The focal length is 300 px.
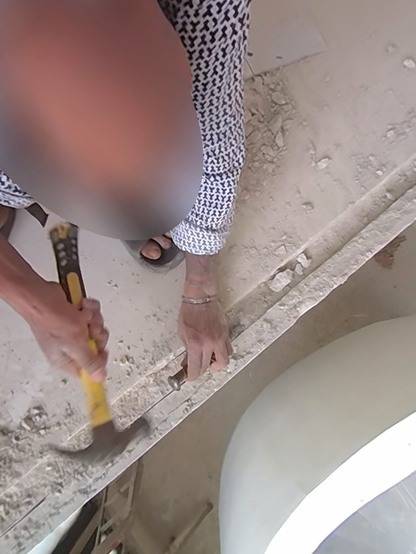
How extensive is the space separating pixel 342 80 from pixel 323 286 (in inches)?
17.73

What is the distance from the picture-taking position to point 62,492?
0.548 metres

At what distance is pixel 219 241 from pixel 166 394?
1.044 ft

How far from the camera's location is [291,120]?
2.063 ft

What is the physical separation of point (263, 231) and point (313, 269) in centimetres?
13.4

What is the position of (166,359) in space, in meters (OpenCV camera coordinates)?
(-0.076, 0.152, 0.562)

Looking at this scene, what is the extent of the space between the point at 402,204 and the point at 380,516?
232.8cm

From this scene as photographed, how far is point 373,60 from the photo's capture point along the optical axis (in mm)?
669

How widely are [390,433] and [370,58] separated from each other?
3.283 feet

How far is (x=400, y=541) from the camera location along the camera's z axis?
6.683ft

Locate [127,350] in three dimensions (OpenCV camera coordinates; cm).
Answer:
(-14.5, 13.2, 54.8)

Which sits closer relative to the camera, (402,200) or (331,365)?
(402,200)

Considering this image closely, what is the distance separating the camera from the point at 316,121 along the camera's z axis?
0.633 metres

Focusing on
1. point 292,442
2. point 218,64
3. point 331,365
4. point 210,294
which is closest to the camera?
point 218,64

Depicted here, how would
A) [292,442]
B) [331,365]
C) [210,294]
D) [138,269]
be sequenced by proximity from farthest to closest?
[331,365] > [292,442] > [138,269] > [210,294]

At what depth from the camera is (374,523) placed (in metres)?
1.940

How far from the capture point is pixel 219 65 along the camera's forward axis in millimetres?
252

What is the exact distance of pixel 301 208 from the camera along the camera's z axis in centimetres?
59.3

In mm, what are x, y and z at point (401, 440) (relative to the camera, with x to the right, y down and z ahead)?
(571, 483, 896)

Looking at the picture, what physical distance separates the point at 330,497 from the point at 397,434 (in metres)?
0.280

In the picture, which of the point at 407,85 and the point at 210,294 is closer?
the point at 210,294

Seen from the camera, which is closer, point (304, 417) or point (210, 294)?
point (210, 294)

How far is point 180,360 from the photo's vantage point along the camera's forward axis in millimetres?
581
